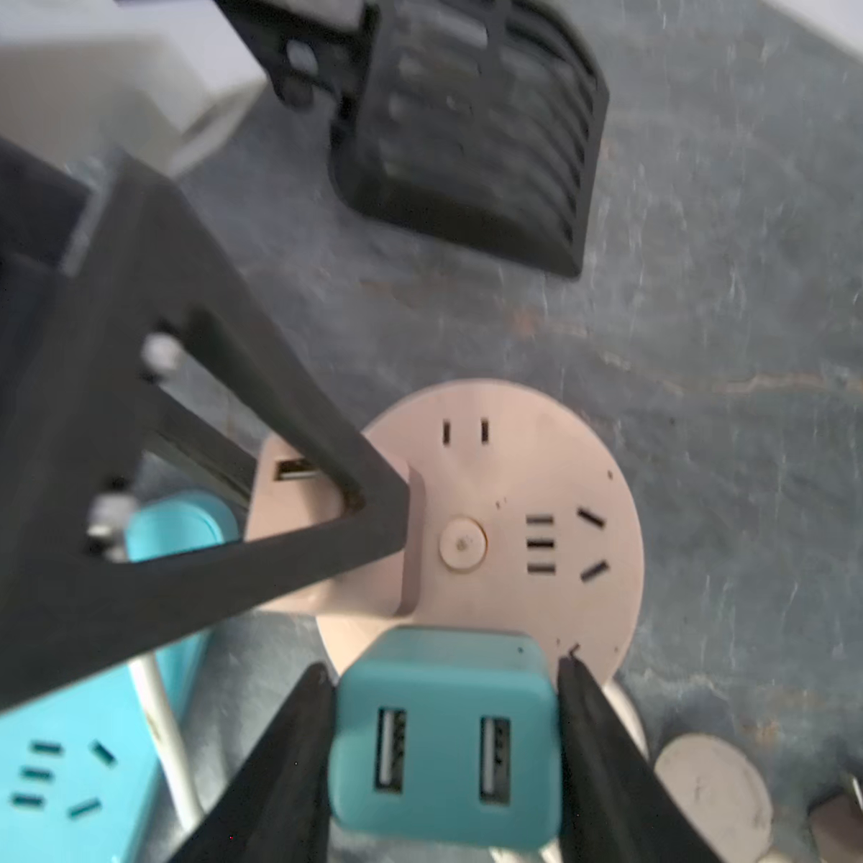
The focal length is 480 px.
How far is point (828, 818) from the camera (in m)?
0.188
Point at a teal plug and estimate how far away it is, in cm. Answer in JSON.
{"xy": [446, 729], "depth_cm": 7.9}
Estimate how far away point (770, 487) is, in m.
0.211
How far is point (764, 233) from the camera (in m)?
0.228
